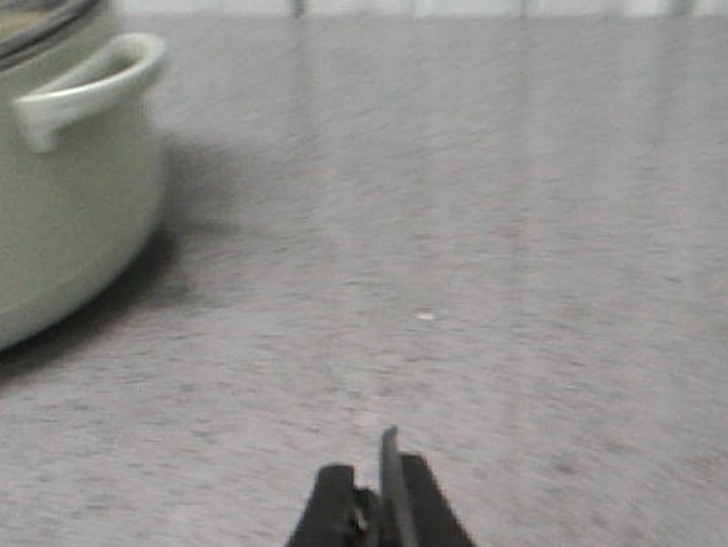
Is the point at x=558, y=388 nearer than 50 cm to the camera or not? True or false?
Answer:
True.
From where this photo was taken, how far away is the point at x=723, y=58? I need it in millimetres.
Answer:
627 mm.
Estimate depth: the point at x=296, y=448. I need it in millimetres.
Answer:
353 mm.
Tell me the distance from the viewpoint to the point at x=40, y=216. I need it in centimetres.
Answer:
38.3 cm.
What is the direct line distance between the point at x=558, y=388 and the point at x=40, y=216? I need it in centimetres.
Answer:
23.1 cm.
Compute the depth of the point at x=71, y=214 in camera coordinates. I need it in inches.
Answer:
15.5 in.
